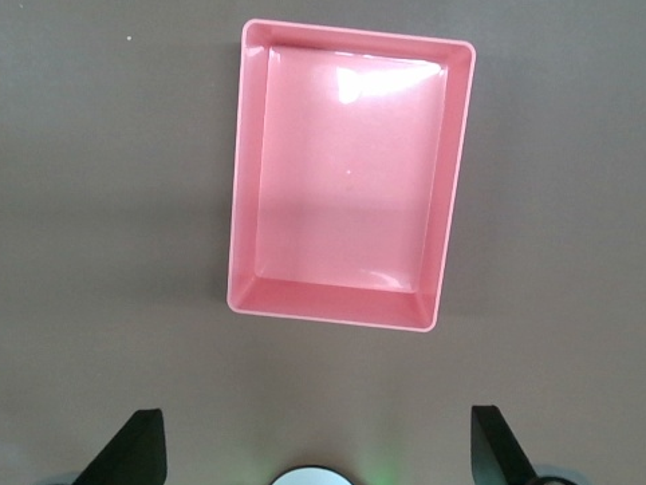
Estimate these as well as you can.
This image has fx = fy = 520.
**What is the distance between pixel [513, 452] and pixel [542, 110], measured point to point?
(a) 30 cm
(b) 58 cm**
b

**What's the camera's distance to pixel [0, 201]?
(a) 35 cm
(b) 70 cm
(c) 18 cm**
b

**please estimate depth for pixel [8, 216]
(a) 49 cm
(b) 70 cm**
b

**Please tell me the depth of pixel [253, 11] as seen from the camera.
(a) 133 cm
(b) 61 cm**
b

**From where this photo was taken, how far away is pixel [542, 110]?
(a) 88 cm
(b) 179 cm
(c) 61 cm
(d) 125 cm**
c

